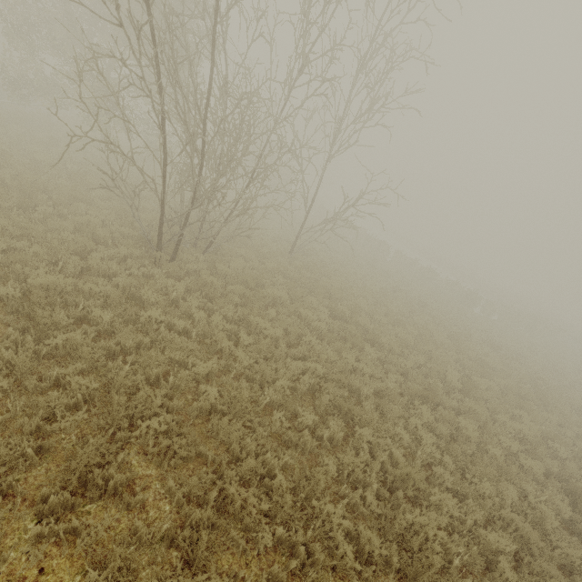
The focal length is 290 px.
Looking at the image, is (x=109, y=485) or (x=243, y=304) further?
(x=243, y=304)

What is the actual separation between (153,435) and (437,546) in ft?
16.2

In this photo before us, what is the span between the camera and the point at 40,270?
6.48 meters

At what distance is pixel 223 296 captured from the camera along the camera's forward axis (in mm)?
9664

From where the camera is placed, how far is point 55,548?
10.8 ft

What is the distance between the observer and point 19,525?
131 inches

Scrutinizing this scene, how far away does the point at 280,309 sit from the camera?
33.1 feet

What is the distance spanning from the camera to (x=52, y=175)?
465 inches

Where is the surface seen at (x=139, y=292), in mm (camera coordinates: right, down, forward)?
(-3923, 35, 7539)

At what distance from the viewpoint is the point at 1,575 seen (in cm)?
297

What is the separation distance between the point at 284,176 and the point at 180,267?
80.2 feet

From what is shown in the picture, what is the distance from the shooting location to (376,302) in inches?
619

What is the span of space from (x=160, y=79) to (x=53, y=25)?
16.1 m

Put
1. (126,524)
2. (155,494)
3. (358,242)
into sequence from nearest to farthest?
1. (126,524)
2. (155,494)
3. (358,242)

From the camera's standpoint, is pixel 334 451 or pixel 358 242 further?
pixel 358 242

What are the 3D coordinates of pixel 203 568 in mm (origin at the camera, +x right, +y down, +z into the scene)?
(-1037, 3282, 3438)

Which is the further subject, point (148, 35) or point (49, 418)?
point (148, 35)

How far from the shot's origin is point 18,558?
10.2ft

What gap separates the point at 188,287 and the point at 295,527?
660cm

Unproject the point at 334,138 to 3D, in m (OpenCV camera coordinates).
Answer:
(2.05, -7.22, 13.79)

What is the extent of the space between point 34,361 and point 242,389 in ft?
12.2

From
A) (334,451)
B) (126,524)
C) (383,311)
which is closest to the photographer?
(126,524)

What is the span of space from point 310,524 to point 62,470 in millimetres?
3590
